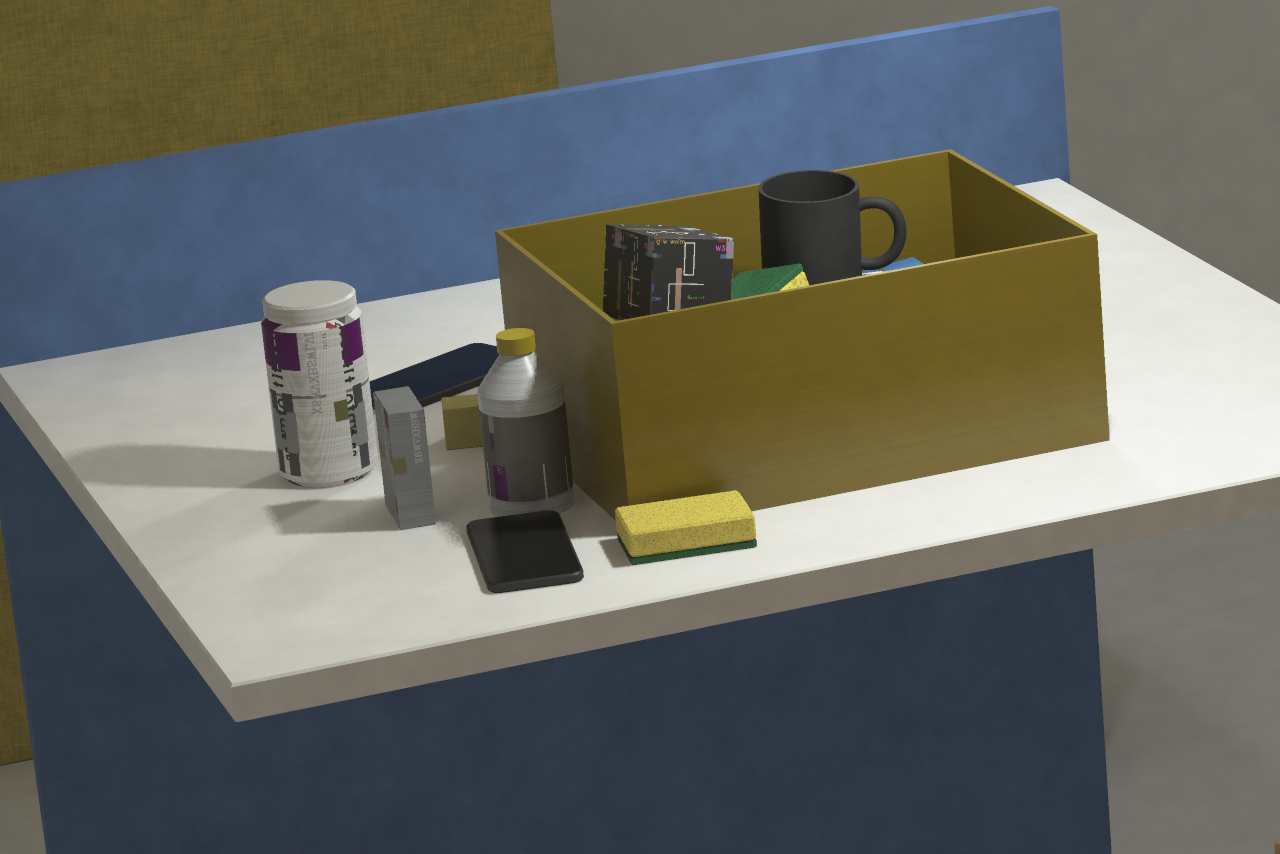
If you measured the sponge at (685, 527) with a tape, what would you get along its longest side? 10 centimetres.
If you measured the bottle at (524, 430) with a tape, what would you get along its longest side? 14 centimetres.
Planning a pinch grasp on the bottle at (524, 430): how wide is it? 7 centimetres.
